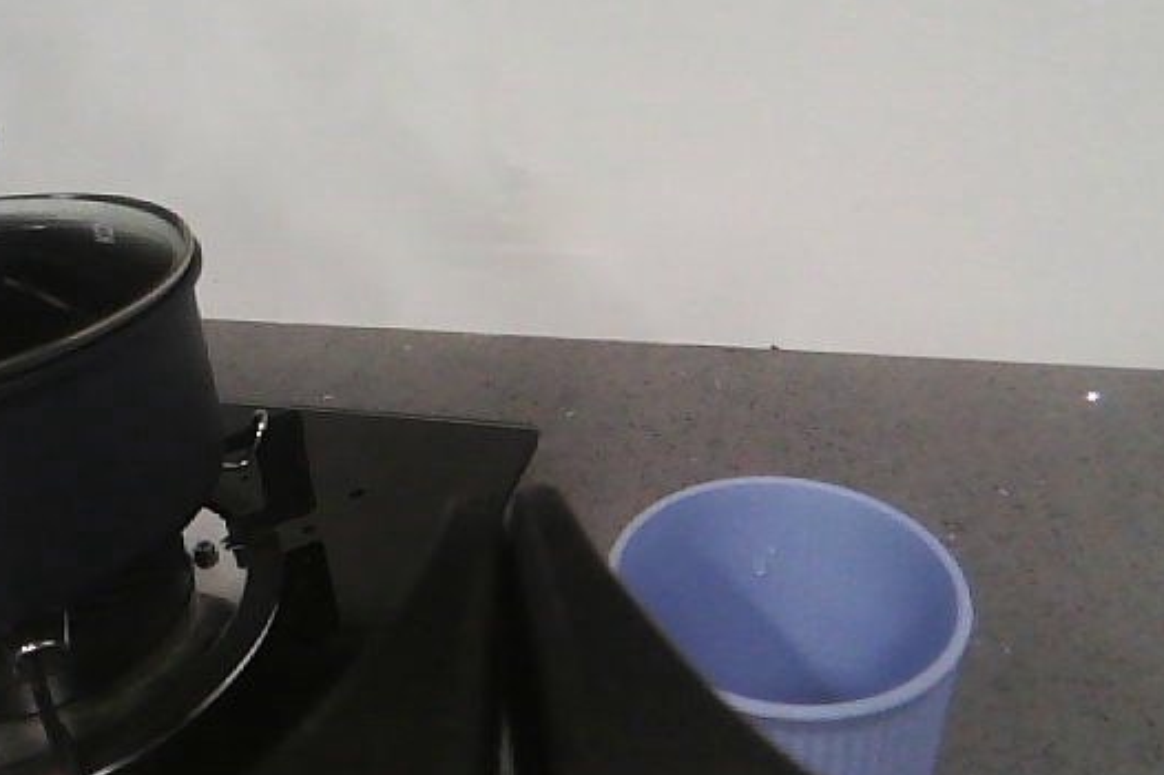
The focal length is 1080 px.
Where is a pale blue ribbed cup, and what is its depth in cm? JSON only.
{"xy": [808, 598], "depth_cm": 29.4}
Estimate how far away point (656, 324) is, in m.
0.599
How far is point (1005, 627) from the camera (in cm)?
38.0
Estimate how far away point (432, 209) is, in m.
0.607
